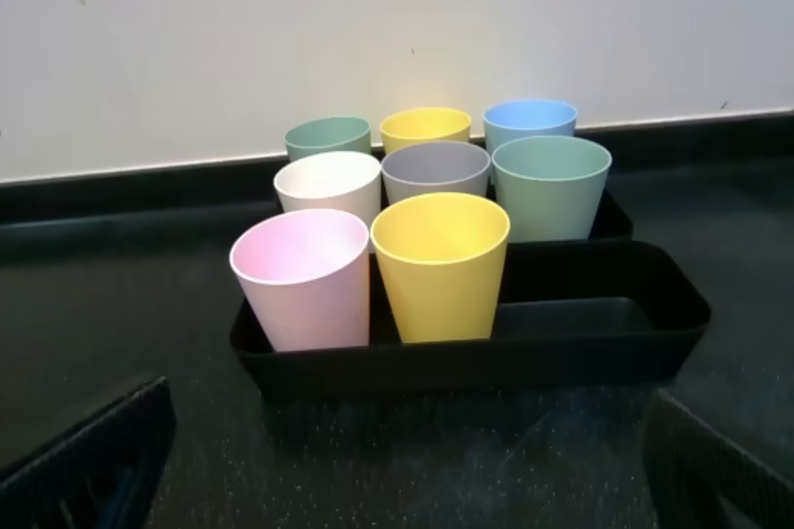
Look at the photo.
Question: From the camera, how far is the yellow cup @ 441,230? In mm, please.
Answer: 301 mm

Question: From the camera, how far is the black tray @ 602,313? In mm, please.
Answer: 317 mm

Question: From the camera, how far is the pink cup @ 297,256? In mm, please.
Answer: 302 mm

Question: Hey, how wide's the pink cup @ 297,256? In mm, please.
Answer: 68 mm

